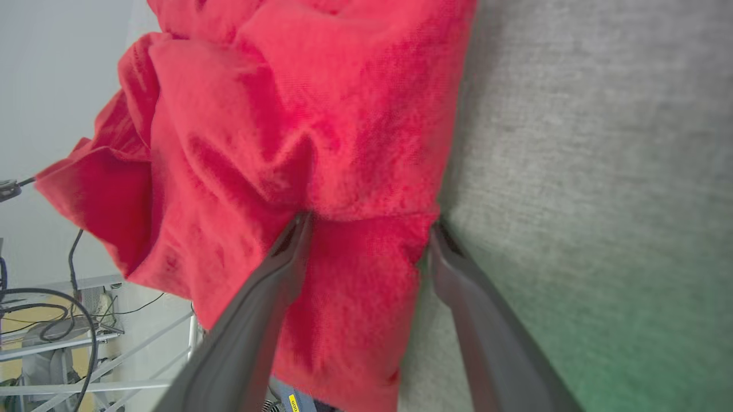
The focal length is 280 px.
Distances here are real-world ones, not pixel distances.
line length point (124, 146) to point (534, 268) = 19.8 centimetres.
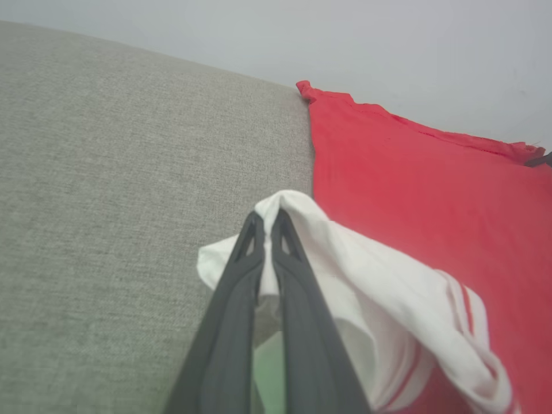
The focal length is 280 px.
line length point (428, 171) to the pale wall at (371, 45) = 32.1 centimetres.
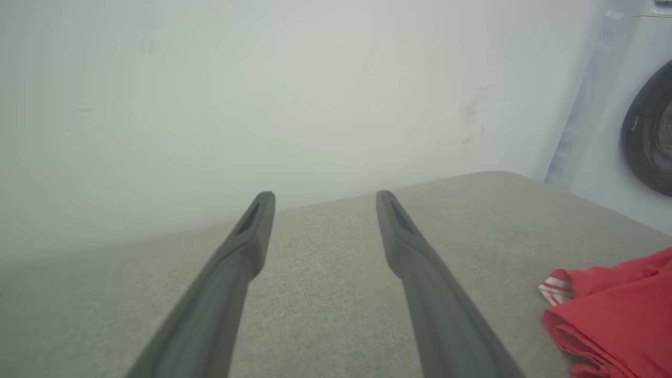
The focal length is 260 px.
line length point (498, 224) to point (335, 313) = 27.9 centimetres.
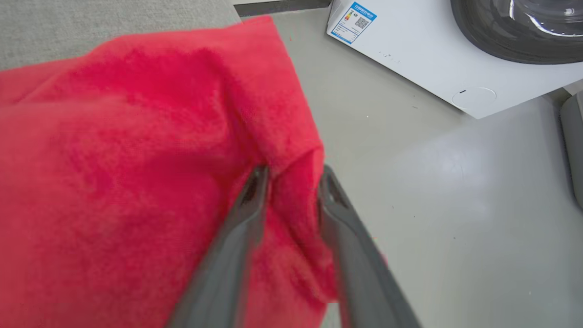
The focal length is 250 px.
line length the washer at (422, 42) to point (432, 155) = 31.9 centimetres.
